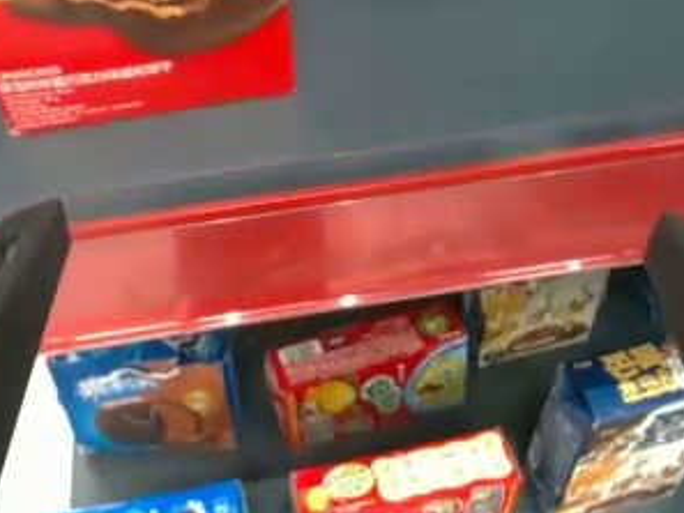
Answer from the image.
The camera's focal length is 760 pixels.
### I'd like the distance from the camera to the spot at pixel (x=473, y=21).
(A) 26 cm
(B) 9 cm
(C) 6 cm
(D) 16 cm
A

### I'd like the distance from the camera to the spot at pixel (x=563, y=187).
(A) 14 cm
(B) 22 cm
B

### I'd like the distance from the camera to the spot at pixel (x=323, y=507).
(A) 91 cm
(B) 44 cm
B

### I'd like the distance from the camera to the spot at pixel (x=632, y=104).
(A) 109 cm
(B) 50 cm
(C) 23 cm
C

### I'd like the distance from the camera to the spot at pixel (x=521, y=51).
(A) 25 cm
(B) 5 cm
(C) 11 cm
(D) 54 cm
A

### I'd like the distance from the camera to the spot at pixel (x=141, y=268).
(A) 30 cm
(B) 21 cm
B

